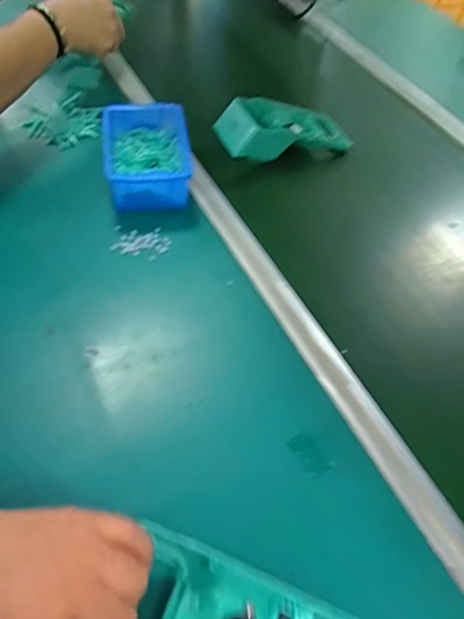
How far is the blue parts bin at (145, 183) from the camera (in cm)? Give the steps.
Opposite edges: (145, 104), (145, 211)
True span ≈ 13.2 cm
Span in pixels = 211 - 104 = 107 px
Focal length ≈ 450 px
Depth = focal length × true span / span in pixels = 450 × 13.2 / 107 = 55.5 cm
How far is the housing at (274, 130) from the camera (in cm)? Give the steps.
Opposite edges: (214, 123), (349, 149)
True span ≈ 19.3 cm
Span in pixels = √((349 - 214)² + (149 - 123)²) = 137 px
Depth = focal length × true span / span in pixels = 450 × 19.3 / 137 = 63.4 cm
